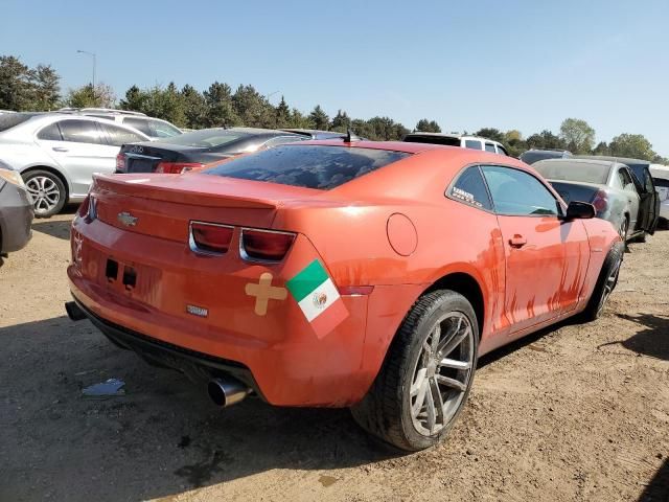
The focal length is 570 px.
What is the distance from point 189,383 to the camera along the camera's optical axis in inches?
135

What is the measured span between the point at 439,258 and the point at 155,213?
4.37ft

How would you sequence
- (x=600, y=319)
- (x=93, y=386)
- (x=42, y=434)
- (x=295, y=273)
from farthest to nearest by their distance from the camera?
(x=600, y=319)
(x=93, y=386)
(x=42, y=434)
(x=295, y=273)

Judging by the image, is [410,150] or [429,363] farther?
[410,150]

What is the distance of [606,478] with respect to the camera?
270 centimetres

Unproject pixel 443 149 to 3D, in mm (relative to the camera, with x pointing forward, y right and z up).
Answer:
(3396, 654, 610)

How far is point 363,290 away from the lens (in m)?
2.38

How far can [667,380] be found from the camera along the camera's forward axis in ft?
12.9

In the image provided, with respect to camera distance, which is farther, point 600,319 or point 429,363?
point 600,319

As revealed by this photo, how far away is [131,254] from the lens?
2.54m

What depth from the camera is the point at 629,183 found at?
9.33 metres

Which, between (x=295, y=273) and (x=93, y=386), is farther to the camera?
(x=93, y=386)

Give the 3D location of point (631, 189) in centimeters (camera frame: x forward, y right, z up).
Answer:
(933, 489, 100)

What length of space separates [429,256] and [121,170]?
565 centimetres

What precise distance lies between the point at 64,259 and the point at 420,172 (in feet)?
15.1

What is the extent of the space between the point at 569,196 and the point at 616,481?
18.3 feet

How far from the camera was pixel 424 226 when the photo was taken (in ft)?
8.95

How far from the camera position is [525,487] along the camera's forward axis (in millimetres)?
2590

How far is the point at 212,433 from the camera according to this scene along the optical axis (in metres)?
2.88

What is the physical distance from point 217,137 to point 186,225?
18.4 ft

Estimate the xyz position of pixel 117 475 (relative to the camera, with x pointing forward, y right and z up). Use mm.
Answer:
(2486, -950, -982)

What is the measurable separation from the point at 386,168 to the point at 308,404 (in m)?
1.26

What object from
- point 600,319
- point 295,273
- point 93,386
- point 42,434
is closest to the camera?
point 295,273
